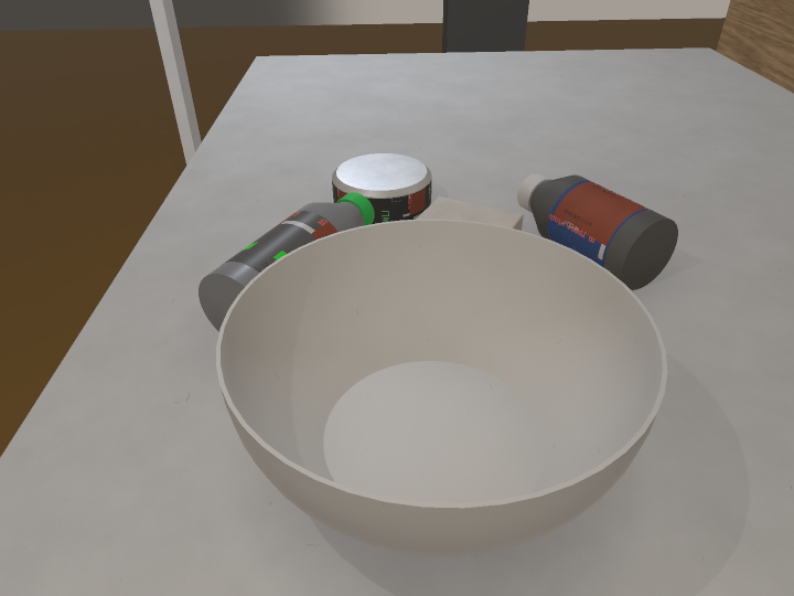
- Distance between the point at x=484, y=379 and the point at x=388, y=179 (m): 0.22 m
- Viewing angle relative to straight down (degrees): 54°
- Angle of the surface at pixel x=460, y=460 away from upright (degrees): 90°
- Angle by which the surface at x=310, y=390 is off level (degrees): 44°
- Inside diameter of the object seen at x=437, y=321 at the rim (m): 0.19 m
